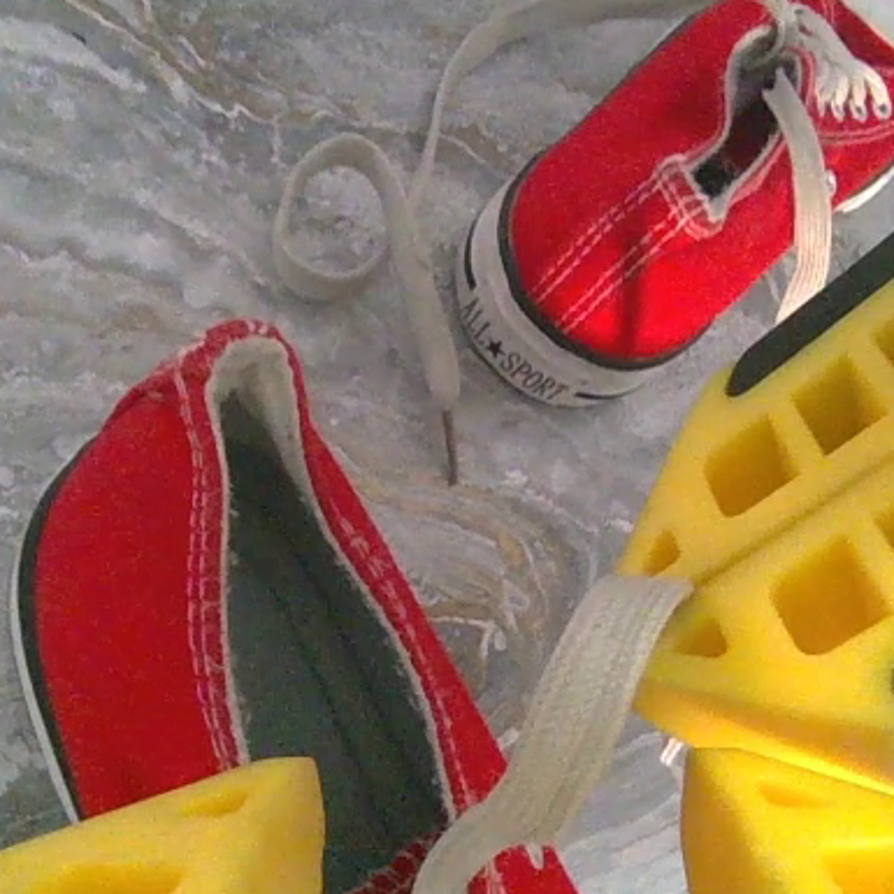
Check whether the shoe at (217, 611) sits less than 0.9 inches away from the jaw tips.
(A) No
(B) Yes
Answer: (A) No
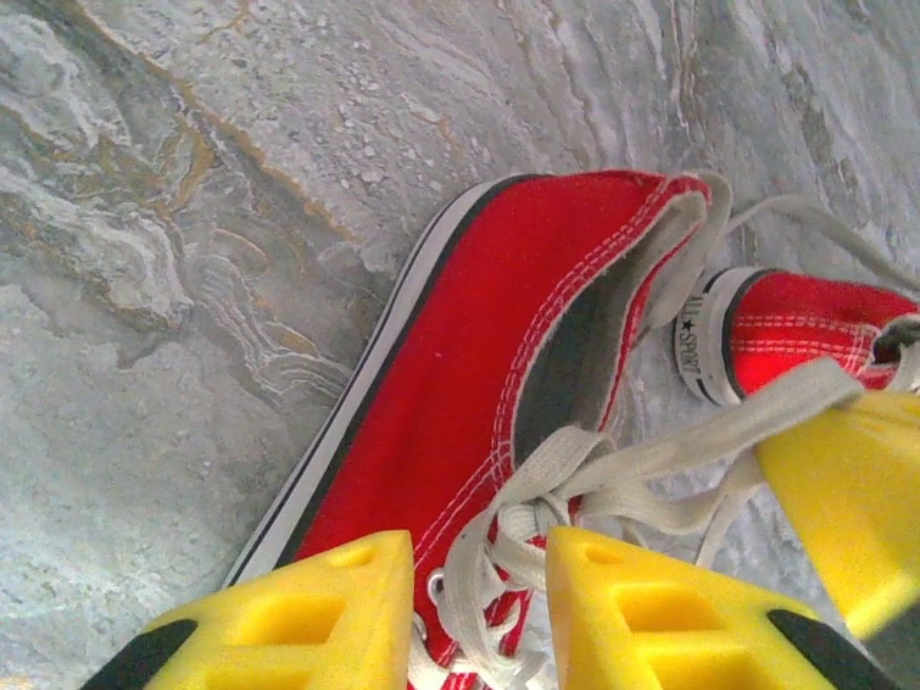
Check whether the red shoe at (532, 286) sits less than 7 inches away from the jaw tips.
(A) Yes
(B) No
Answer: (A) Yes
